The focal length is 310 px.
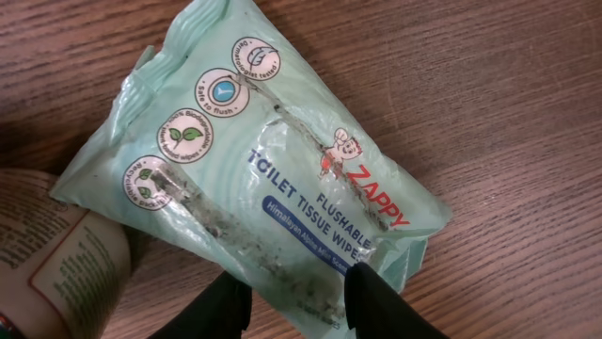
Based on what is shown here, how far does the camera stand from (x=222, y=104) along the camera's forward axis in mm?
81

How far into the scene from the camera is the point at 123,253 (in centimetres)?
9.7

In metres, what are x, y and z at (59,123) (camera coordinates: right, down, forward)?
(-0.081, -0.016, 0.101)

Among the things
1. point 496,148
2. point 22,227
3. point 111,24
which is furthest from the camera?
point 496,148

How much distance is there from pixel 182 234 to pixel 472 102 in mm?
128

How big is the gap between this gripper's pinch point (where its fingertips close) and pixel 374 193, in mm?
36

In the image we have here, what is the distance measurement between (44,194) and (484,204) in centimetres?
17.6

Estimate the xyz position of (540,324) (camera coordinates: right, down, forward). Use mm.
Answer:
(145, 93, 183)

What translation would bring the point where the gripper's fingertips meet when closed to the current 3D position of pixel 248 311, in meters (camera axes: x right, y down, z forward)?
(-0.016, 0.012, 0.004)

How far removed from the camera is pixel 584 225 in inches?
6.68

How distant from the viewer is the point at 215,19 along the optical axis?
8.3cm

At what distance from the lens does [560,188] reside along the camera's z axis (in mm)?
158

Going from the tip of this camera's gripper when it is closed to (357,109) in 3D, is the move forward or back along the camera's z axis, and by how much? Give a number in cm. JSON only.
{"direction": "forward", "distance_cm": 2.7}

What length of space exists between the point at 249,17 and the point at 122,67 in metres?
0.049

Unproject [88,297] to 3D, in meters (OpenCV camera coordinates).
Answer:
(-0.054, 0.032, 0.077)

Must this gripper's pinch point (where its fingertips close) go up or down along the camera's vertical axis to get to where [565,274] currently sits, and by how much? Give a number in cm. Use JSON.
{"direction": "down", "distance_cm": 2.7}

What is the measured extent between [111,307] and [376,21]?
131 millimetres

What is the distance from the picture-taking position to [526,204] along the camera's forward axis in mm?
156

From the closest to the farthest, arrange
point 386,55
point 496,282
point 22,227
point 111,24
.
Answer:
point 22,227 < point 111,24 < point 386,55 < point 496,282

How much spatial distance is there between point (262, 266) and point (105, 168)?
0.051 metres

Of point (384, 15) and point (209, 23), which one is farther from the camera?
point (384, 15)

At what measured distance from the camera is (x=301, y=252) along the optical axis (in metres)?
0.091

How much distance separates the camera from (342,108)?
9.3cm

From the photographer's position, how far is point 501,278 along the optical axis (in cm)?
16.6

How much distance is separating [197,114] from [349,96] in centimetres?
6.3

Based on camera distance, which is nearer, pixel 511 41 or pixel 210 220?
pixel 210 220

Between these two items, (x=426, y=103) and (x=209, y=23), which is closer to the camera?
(x=209, y=23)
